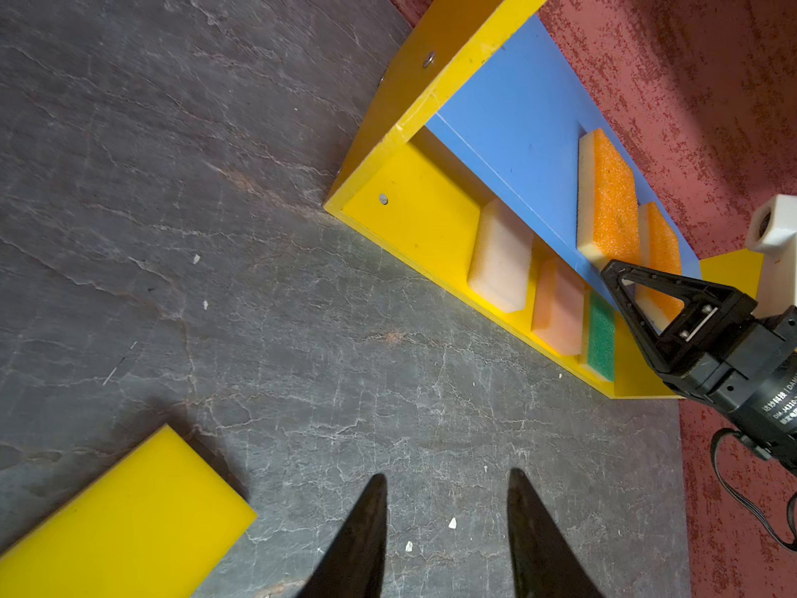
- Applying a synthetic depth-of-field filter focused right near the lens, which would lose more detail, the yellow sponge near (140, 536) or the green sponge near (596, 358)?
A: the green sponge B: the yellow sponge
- A: the green sponge
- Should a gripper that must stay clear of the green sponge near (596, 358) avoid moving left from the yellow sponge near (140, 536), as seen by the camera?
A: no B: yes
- A: no
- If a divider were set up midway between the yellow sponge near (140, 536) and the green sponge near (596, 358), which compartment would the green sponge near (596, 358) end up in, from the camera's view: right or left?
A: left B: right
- B: right
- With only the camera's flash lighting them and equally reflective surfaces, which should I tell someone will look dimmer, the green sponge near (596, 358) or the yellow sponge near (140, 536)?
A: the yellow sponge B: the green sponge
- B: the green sponge
